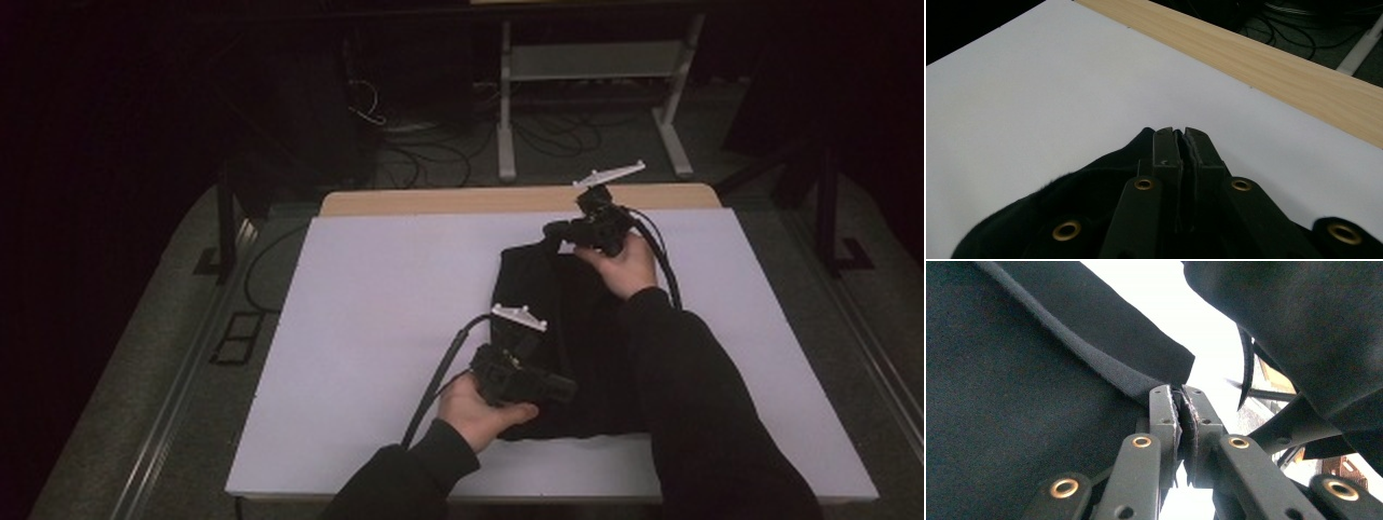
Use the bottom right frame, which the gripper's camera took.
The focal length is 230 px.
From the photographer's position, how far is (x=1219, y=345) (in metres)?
0.302

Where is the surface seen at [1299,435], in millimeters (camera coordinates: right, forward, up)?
(240, 380, -76)

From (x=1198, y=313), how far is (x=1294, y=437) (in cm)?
26.5

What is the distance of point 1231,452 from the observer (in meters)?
0.067

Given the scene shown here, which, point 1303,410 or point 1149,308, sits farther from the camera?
point 1303,410

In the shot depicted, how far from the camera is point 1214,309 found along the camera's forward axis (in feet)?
1.099

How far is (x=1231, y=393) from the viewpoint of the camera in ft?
0.898

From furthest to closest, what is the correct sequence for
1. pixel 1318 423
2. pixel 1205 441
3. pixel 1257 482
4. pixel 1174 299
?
pixel 1318 423 > pixel 1174 299 > pixel 1205 441 > pixel 1257 482

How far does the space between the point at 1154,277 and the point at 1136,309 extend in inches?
2.85

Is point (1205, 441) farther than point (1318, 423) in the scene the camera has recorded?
No

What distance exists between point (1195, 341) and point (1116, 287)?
108mm

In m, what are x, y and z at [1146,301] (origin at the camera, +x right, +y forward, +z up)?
(-0.008, 0.260, 0.099)

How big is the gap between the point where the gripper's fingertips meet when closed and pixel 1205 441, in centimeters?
3.4

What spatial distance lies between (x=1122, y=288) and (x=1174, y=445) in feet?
0.693

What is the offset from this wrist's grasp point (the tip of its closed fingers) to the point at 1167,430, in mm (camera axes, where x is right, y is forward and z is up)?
(-6, -29, -8)

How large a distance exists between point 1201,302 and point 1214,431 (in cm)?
28.2

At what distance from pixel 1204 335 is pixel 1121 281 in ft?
0.387

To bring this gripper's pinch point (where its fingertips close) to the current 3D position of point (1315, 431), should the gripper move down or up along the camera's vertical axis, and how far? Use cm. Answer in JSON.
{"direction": "down", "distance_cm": 5.7}

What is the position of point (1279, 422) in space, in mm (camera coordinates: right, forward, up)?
(218, 403, -56)

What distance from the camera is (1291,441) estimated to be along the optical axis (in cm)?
39.5

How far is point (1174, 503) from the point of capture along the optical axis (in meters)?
0.177

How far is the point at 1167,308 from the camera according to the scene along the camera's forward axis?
276 mm

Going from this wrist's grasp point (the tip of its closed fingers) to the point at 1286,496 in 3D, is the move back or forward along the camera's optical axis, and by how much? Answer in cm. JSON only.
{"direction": "back", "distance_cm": 6.3}

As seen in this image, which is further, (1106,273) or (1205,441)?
(1106,273)

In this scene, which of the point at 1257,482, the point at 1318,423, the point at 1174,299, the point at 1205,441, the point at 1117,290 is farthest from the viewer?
the point at 1318,423

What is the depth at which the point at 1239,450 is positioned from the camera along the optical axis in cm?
6.9

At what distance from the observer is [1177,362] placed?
0.802ft
